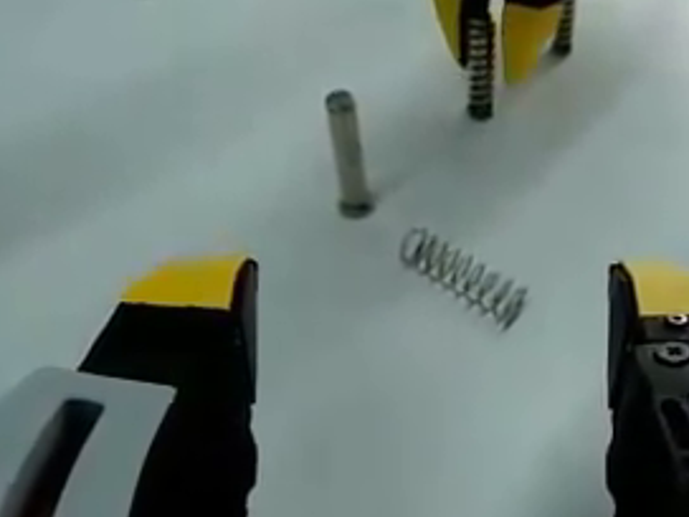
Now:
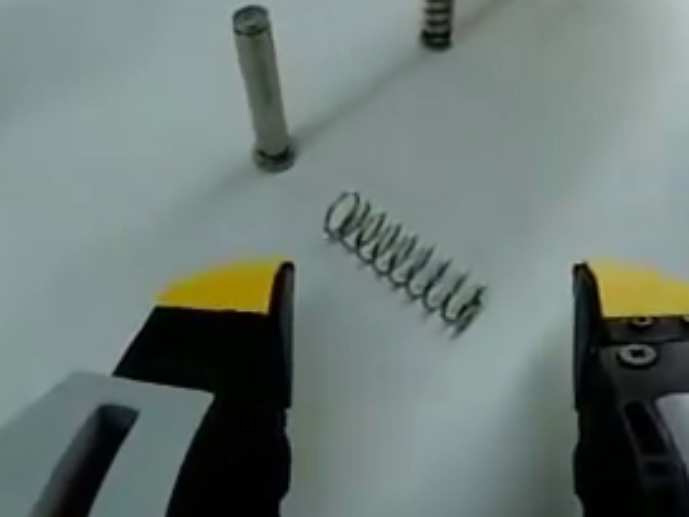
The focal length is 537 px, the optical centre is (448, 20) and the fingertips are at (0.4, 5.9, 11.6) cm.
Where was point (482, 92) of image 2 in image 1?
[522, 150]
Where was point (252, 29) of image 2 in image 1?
[340, 108]
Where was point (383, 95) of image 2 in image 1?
[444, 157]
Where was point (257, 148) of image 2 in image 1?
[341, 201]
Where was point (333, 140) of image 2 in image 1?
[405, 193]
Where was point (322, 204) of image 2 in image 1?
[398, 239]
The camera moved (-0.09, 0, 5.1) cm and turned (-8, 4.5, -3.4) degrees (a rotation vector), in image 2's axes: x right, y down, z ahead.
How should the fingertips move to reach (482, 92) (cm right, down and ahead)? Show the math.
Match in image 1: (522, 150)
Lens distortion: too large to triangulate
Depth by eye: about 22.0 cm
Right of the camera = (x - centre x) * depth / focal length = (482 - 448) * 22.0 / 537 = 1.4 cm
Down from the camera = (y - centre y) * depth / focal length = (92 - 20) * 22.0 / 537 = 2.9 cm
From the fingertips = (right, down, depth) - fingertips = (1.4, 2.9, 22.0) - (0.4, 5.9, 11.6) = (1.0, -3.0, 10.4) cm
Is that point where the fingertips would close? no
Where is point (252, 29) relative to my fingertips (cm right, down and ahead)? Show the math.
Match in image 1: (340, 108)
Lens distortion: too large to triangulate
Depth by eye: about 14.8 cm
Right of the camera: about -5.7 cm
Down from the camera: about 0.3 cm
From the fingertips = (right, down, depth) - fingertips = (-5.7, 0.3, 14.8) - (0.4, 5.9, 11.6) = (-6.1, -5.6, 3.2) cm
Is that point where the fingertips would close? no
